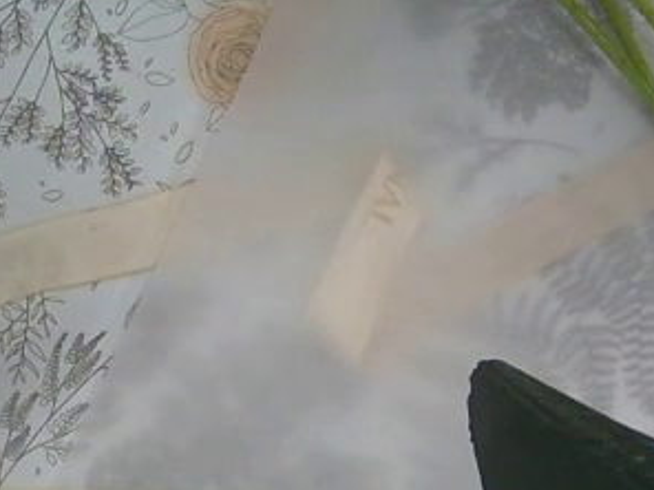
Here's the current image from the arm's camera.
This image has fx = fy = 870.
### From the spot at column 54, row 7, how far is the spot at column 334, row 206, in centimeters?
approximately 12.3 cm

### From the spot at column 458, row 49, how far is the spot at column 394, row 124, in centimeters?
approximately 3.6 cm

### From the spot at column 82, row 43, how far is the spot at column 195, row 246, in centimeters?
approximately 8.3 cm

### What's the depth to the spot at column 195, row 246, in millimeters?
approximately 312 mm

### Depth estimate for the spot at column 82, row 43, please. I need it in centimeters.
approximately 30.3 cm

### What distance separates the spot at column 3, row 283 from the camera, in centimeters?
approximately 30.2 cm

